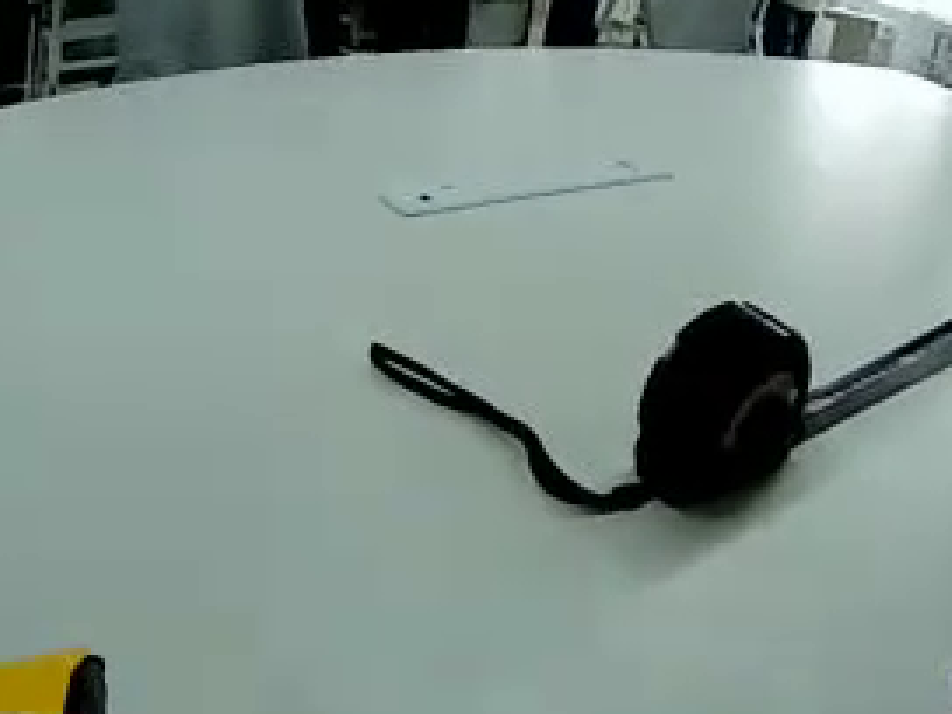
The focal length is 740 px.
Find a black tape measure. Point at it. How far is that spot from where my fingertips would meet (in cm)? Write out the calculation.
Where the fingertips would meet: pixel (586, 681), depth ≈ 11.6 cm
Black tape measure: pixel (729, 404), depth ≈ 32.6 cm
Forward = object depth - fingertip depth = 32.6 - 11.6 = 21.0 cm
Right of the fingertips ≈ 7.0 cm
Down from the fingertips ≈ -2.8 cm
Total distance = √(forward² + right² + down²) = √(21.0² + 7.0² + (-2.8)²) = 22.3 cm
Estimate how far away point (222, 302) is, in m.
0.440
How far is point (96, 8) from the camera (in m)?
2.344
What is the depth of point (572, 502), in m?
0.335
